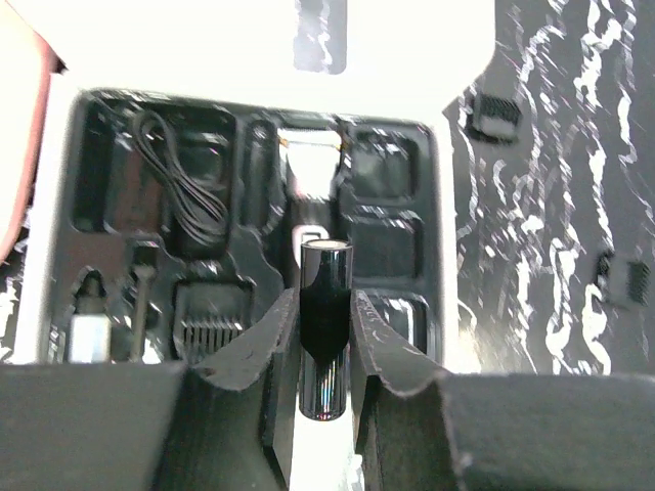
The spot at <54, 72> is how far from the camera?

Approx. 301mm.

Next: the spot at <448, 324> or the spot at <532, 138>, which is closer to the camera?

The spot at <448, 324>.

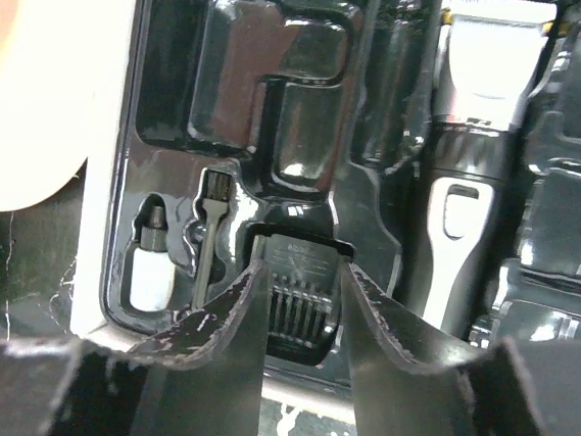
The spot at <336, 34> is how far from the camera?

Approx. 209mm.

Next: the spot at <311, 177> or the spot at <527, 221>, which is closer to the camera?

The spot at <527, 221>.

